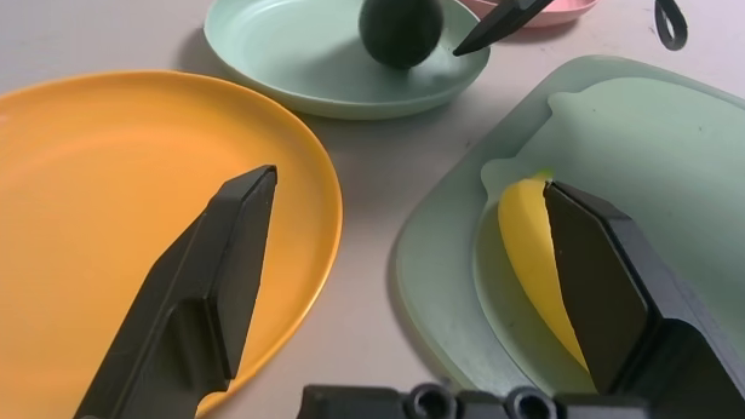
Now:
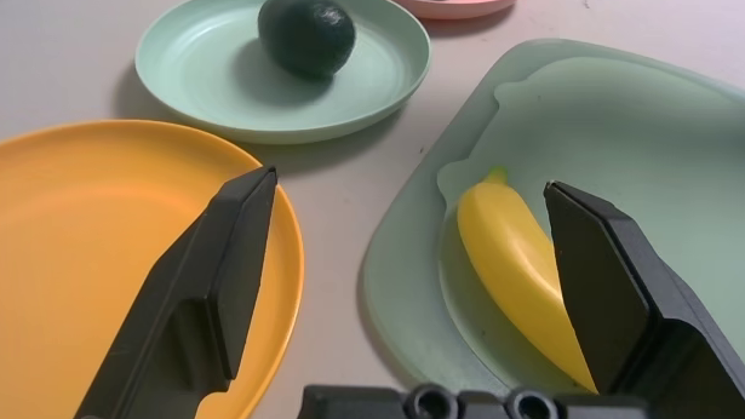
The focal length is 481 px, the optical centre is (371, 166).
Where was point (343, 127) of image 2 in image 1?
[394, 108]
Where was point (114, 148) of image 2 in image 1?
[173, 97]
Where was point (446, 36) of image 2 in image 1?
[506, 41]
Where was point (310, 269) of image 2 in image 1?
[345, 237]
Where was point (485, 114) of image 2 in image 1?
[536, 119]
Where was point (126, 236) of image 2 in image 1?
[173, 179]
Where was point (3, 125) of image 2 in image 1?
[73, 63]
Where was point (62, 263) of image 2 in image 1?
[110, 194]
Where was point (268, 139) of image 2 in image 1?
[317, 109]
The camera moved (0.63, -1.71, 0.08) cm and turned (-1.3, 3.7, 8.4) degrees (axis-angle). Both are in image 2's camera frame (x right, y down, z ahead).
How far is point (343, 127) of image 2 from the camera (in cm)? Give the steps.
In image 1: (394, 108)
Lens distortion: small
With the camera's turn undone = (394, 108) rotated by (1.3, -3.7, -8.4) degrees = (354, 96)
Disparity in y = 96 - 127 = -31 px
Pixels from centre = 96 - 166 = -70 px
Depth = (focal length × move down - pixels from centre × move ahead) / disparity = (481 × (-1.71) - (-70) × 0.08) / (-31) = (-822.51 - (-5.6)) / (-31) = -816.91 / (-31) = 26.4 cm
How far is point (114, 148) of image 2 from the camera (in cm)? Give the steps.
In image 1: (173, 97)
Lens distortion: small
With the camera's turn undone = (173, 97) rotated by (1.3, -3.7, -8.4) degrees = (126, 117)
Disparity in y = 117 - 148 = -31 px
Pixels from centre = 117 - 166 = -49 px
Depth = (focal length × move down - pixels from centre × move ahead) / disparity = (481 × (-1.71) - (-49) × 0.08) / (-31) = (-822.51 - (-3.92)) / (-31) = -818.59 / (-31) = 26.4 cm
